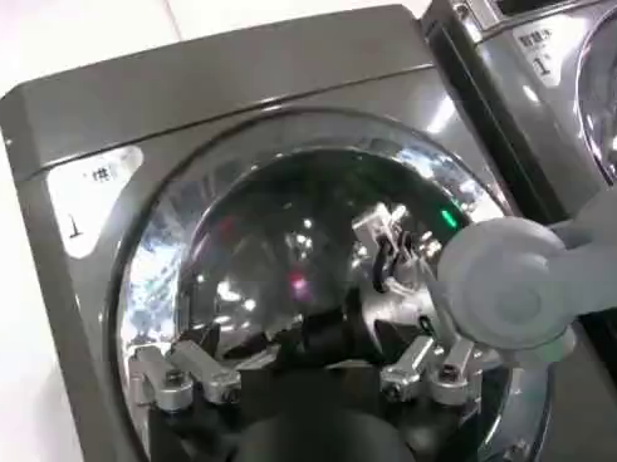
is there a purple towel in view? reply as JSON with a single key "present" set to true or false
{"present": false}
Quick one: depth of the dryer door at (x=294, y=251)? Answer in a sentence.
The camera is 53.2cm from the dryer door at (x=294, y=251).
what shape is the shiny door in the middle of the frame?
It's round.
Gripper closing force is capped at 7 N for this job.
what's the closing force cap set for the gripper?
The closing force cap is 7 N.
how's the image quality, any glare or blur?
Slightly soft, with bright glare and reflections
